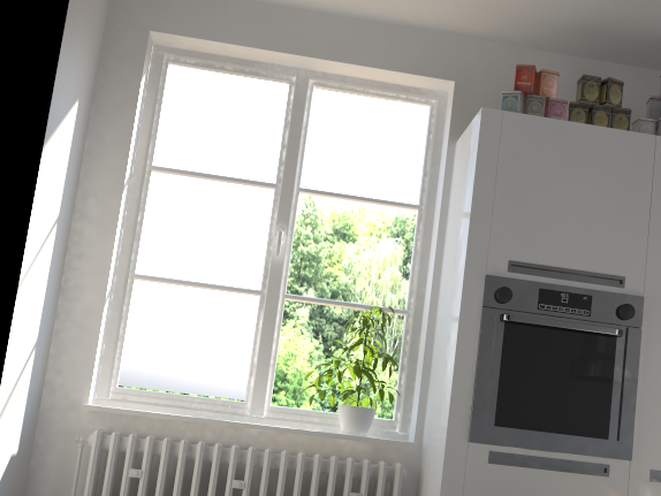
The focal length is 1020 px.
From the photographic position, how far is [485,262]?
3.71m

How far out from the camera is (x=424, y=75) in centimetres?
435

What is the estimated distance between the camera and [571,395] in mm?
3651

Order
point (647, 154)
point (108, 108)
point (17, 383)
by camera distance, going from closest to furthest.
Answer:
point (17, 383) → point (647, 154) → point (108, 108)

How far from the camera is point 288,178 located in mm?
4393

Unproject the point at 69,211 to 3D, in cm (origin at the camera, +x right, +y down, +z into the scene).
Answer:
(-101, -14, 407)

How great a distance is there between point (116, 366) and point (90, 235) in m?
0.55

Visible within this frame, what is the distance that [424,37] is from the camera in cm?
438

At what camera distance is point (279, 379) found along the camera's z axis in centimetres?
1279

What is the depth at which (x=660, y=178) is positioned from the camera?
150 inches

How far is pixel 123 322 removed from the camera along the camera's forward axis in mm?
4255

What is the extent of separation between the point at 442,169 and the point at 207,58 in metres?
1.11

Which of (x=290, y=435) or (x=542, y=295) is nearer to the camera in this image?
(x=542, y=295)

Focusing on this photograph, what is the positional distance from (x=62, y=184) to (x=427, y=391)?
162cm

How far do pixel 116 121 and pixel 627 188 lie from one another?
2.04 m

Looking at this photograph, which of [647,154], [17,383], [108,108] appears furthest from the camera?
[108,108]

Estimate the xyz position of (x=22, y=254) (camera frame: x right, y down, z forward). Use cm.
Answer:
(-75, 2, 258)

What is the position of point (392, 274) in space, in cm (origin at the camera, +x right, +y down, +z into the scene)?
(81, 35, 1344)

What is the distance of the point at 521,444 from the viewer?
3594 millimetres

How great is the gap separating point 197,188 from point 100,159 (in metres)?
0.42

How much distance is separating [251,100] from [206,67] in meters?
0.24

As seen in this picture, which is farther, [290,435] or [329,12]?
[329,12]

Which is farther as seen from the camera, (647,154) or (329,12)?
(329,12)
